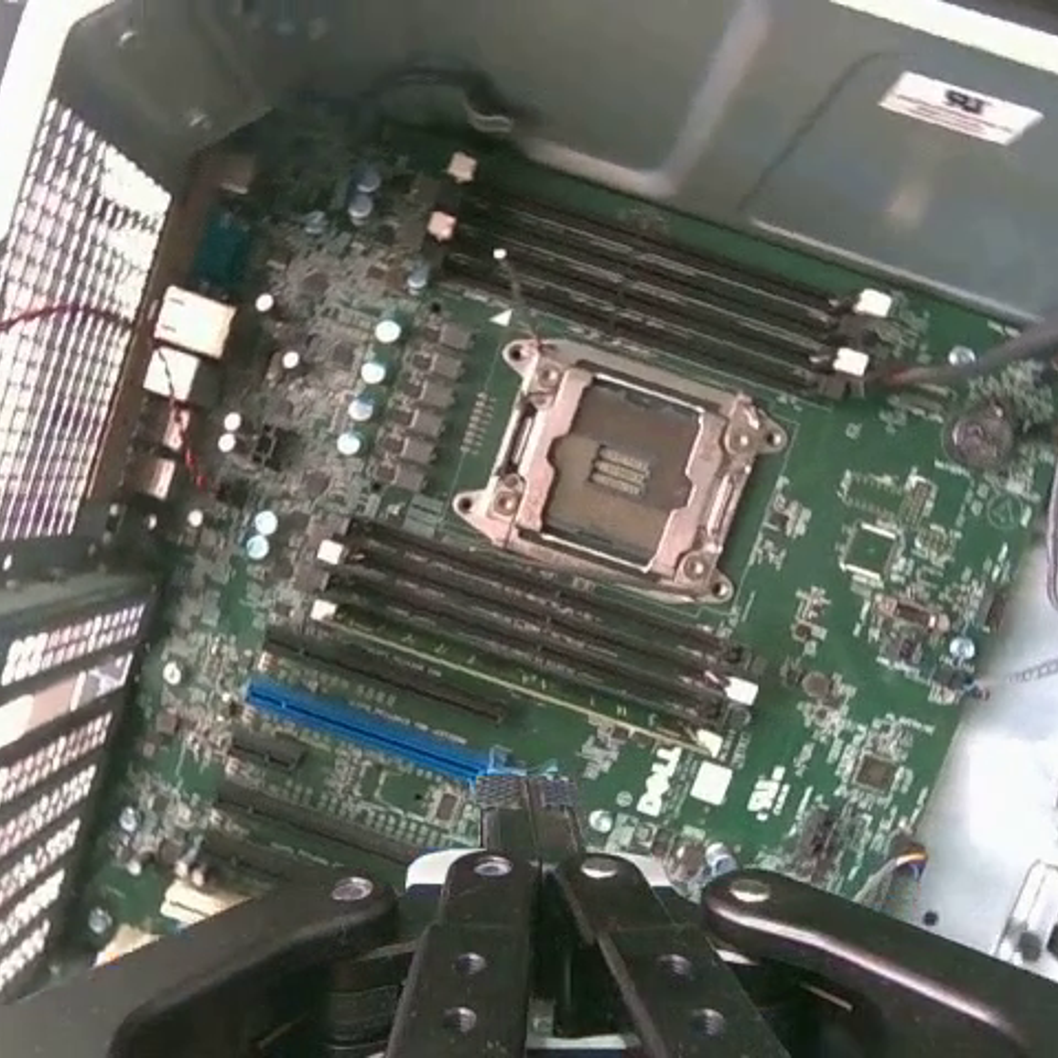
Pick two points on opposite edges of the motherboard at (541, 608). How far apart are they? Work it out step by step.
Actual size ≈ 30.8 cm
Opposite edges: (135, 491), (952, 728)
Apparent size = sqrt((952 - 135)^2 + (728 - 491)^2) = 851 px
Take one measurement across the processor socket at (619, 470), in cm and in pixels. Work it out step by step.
Actual size ≈ 8.4 cm
Opposite edges: (506, 436), (734, 506)
Apparent size = sqrt((734 - 506)^2 + (506 - 436)^2) = 239 px
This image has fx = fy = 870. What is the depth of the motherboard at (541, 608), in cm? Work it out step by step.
Distance from the camera = focal length * actual size / apparent size = 870 * 30.8 / 851 = 31.5 cm
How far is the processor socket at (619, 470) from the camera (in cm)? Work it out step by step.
Distance from the camera = focal length * actual size / apparent size = 870 * 8.4 / 239 = 30.6 cm
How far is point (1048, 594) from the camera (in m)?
0.291
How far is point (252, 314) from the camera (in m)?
0.314
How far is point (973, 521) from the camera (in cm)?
30.8
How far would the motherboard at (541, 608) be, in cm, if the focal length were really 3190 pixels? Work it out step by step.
Distance from the camera = focal length * actual size / apparent size = 3190 * 30.8 / 851 = 115.5 cm
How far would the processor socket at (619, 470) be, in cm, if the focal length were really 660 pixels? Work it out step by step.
Distance from the camera = focal length * actual size / apparent size = 660 * 8.4 / 239 = 23.2 cm
